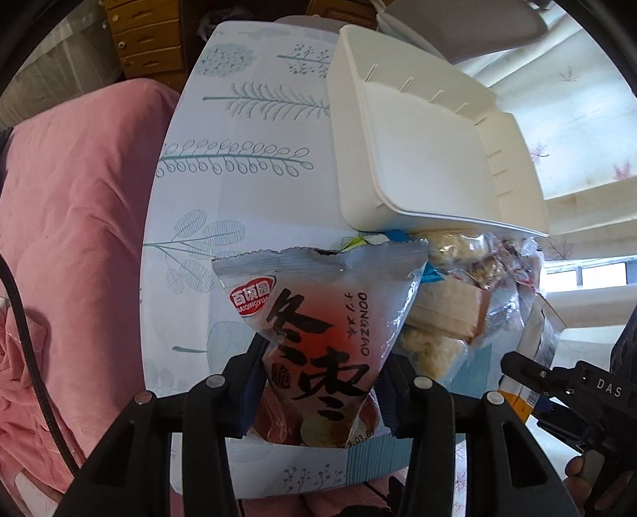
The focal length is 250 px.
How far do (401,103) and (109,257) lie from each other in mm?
509

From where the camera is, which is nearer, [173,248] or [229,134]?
[173,248]

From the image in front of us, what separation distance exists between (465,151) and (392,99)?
14.5cm

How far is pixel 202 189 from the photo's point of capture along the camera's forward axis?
0.701ft

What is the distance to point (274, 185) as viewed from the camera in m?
0.234

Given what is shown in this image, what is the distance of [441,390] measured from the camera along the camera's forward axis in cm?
7.0

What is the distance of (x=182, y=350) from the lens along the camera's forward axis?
0.188 m

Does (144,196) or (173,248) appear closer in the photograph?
(173,248)

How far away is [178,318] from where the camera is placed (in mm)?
191

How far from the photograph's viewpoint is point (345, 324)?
0.089 meters

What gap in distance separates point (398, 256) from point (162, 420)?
0.112 metres

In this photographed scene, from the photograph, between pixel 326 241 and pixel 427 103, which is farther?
pixel 427 103

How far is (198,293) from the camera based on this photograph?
7.87 inches

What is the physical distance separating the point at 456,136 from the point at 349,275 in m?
0.374

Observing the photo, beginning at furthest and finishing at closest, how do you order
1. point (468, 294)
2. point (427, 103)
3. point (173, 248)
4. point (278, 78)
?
point (427, 103) → point (278, 78) → point (468, 294) → point (173, 248)

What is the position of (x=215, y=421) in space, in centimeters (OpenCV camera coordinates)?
(-3.0, 4.7, 5.8)

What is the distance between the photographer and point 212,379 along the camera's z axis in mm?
75

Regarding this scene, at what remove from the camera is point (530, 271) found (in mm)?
289

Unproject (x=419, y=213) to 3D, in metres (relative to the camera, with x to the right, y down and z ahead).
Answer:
(0.074, -0.034, 0.173)

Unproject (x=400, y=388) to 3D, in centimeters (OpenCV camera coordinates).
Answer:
(2.9, 4.5, 7.6)

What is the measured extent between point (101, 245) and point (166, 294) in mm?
243

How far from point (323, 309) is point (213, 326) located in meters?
0.148

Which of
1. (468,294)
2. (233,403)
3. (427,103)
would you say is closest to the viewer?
(233,403)
